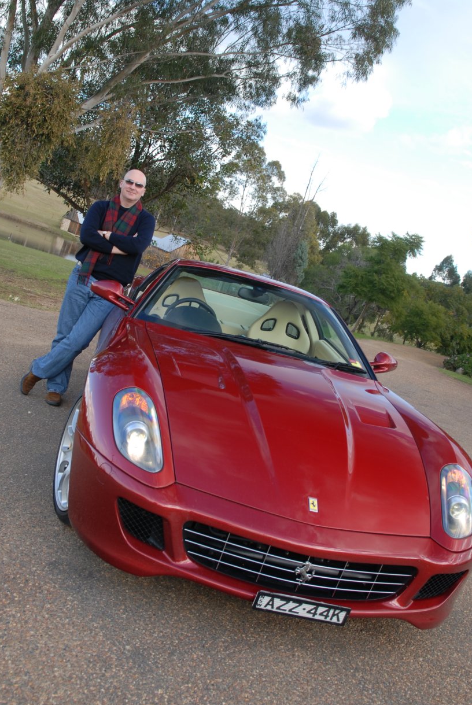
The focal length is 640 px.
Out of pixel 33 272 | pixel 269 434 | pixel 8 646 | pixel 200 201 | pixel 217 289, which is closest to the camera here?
pixel 8 646

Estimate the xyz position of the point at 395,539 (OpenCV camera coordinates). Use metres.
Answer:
(0.63, 0.74, 2.55)

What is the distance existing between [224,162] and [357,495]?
16.9 meters

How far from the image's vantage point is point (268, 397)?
9.86ft

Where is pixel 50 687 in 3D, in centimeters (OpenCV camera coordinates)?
(-59, 107, 208)

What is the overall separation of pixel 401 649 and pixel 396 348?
25.4 m

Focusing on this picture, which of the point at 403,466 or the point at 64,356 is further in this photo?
the point at 64,356

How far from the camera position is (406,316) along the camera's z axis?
1452 inches

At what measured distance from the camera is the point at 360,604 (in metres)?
2.55

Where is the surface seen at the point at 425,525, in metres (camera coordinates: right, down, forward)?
(0.78, 0.71, 2.66)

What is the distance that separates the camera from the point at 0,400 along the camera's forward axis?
4.91m

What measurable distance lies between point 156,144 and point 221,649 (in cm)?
1678

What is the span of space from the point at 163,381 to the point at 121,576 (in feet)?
2.87

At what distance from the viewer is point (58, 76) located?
446 inches

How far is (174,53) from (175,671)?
1502 centimetres

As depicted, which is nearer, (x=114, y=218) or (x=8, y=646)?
(x=8, y=646)

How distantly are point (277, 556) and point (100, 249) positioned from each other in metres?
3.16

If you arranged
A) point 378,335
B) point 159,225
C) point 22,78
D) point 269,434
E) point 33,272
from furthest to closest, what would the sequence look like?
point 378,335 → point 159,225 → point 33,272 → point 22,78 → point 269,434

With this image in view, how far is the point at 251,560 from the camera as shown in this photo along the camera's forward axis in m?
2.43

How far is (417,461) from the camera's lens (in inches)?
116

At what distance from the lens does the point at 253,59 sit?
16.6 metres

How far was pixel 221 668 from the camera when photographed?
2.39m

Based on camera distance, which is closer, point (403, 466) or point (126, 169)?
point (403, 466)
